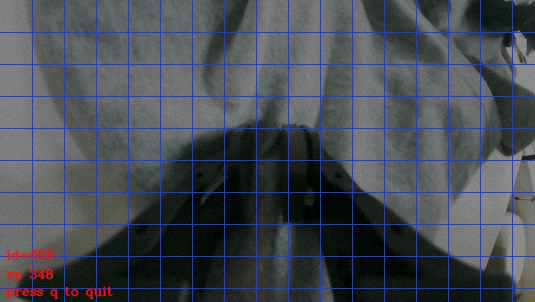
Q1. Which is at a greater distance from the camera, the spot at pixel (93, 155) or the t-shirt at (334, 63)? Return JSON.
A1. {"value": "t-shirt at (334, 63)"}

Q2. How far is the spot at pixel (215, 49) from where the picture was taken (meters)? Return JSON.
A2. {"value_m": 0.110}

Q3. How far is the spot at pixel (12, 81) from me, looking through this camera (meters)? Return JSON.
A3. {"value_m": 0.076}

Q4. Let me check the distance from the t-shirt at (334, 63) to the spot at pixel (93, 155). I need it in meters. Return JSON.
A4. {"value_m": 0.125}

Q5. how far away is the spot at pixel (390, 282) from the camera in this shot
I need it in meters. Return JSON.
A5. {"value_m": 0.044}

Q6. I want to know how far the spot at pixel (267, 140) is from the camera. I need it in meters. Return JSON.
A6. {"value_m": 0.107}

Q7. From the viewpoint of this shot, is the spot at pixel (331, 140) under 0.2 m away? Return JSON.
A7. {"value": true}

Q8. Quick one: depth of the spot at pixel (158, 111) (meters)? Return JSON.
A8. {"value_m": 0.095}

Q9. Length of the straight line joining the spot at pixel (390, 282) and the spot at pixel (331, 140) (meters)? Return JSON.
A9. {"value_m": 0.081}

